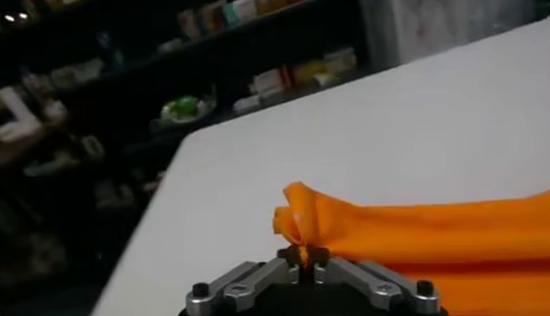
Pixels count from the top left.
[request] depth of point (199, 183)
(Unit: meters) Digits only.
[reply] 0.51
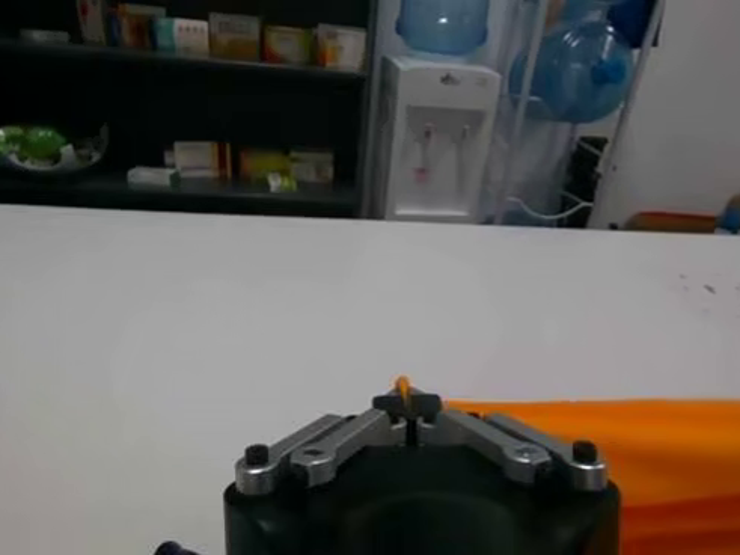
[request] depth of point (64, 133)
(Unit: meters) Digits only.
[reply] 1.61
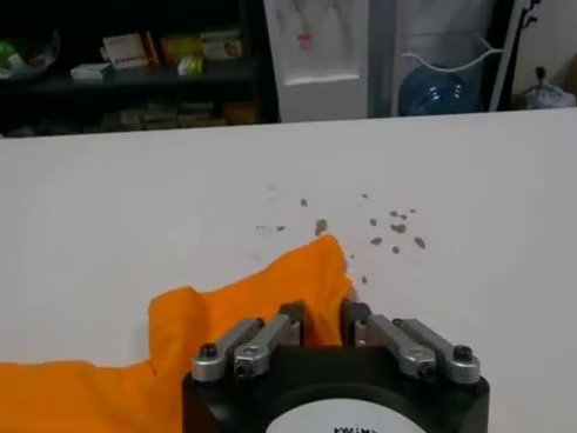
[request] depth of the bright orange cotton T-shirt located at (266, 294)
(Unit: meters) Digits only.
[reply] 0.25
